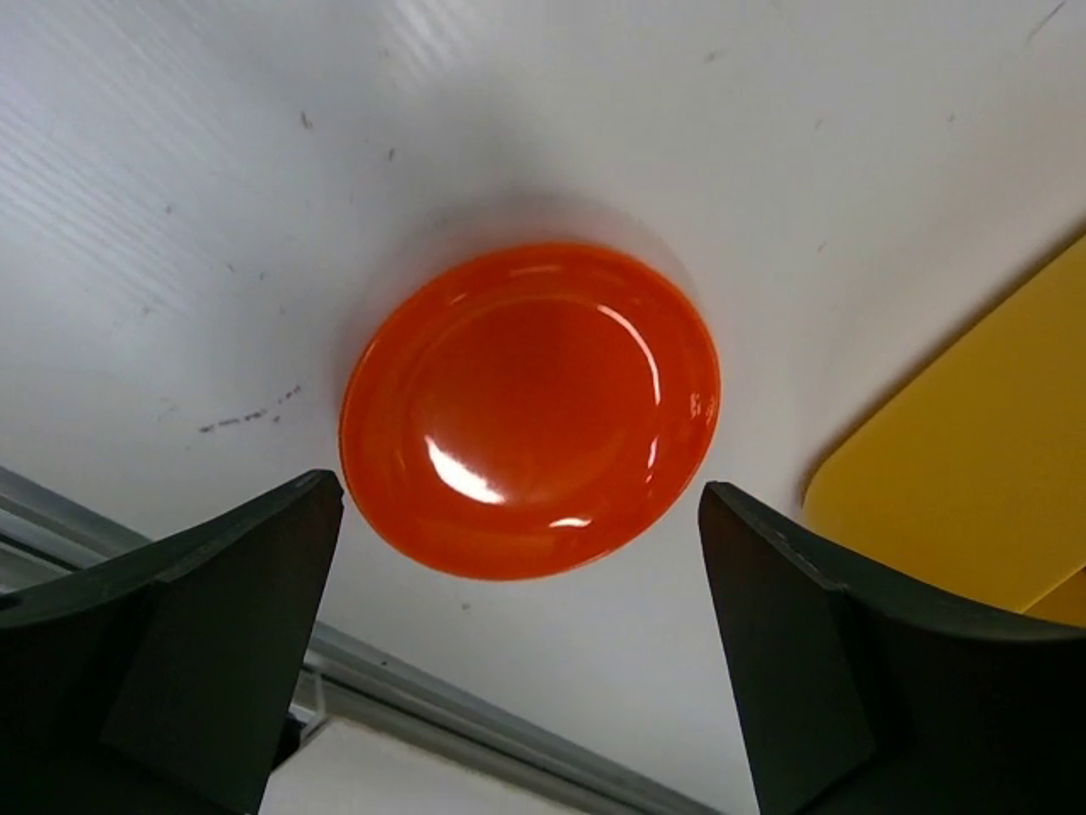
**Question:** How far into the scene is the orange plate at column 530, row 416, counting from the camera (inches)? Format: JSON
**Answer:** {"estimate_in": 10.5}

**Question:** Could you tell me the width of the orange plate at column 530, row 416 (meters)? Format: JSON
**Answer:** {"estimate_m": 0.150}

